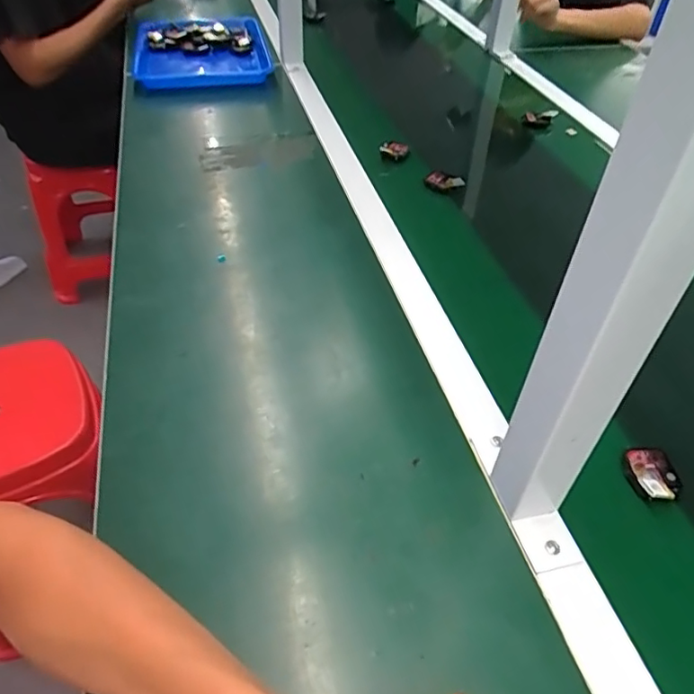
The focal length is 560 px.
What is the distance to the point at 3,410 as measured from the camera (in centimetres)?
83.6

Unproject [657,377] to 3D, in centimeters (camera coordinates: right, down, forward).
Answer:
(34.0, 3.3, 61.2)

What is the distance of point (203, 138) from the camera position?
836 millimetres

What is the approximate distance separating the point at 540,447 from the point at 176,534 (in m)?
0.266

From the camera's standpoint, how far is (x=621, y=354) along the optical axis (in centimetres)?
29.8

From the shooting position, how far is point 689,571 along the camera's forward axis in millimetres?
418

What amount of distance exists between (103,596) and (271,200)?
539mm

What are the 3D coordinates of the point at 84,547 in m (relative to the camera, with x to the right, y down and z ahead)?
(-0.162, 0.124, 0.344)

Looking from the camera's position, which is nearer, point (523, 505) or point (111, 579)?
point (111, 579)

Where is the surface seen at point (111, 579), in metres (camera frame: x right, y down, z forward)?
(-0.140, 0.138, 0.331)

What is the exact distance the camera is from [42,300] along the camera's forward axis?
1549 mm

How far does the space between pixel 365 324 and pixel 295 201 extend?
24.7cm

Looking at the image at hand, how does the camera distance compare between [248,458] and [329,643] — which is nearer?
[329,643]

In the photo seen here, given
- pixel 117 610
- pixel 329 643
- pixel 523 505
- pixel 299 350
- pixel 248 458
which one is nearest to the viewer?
pixel 117 610

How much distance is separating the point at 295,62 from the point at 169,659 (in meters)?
0.992

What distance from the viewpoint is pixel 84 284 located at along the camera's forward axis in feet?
5.043

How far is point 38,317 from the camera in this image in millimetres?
1534

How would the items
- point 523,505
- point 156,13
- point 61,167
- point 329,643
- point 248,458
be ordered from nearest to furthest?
1. point 329,643
2. point 523,505
3. point 248,458
4. point 156,13
5. point 61,167

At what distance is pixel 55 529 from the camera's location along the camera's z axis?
34.8cm

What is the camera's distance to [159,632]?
0.308m

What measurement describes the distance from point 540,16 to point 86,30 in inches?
35.73

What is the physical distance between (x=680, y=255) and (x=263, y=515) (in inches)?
12.61

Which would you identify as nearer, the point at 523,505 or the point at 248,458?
the point at 523,505
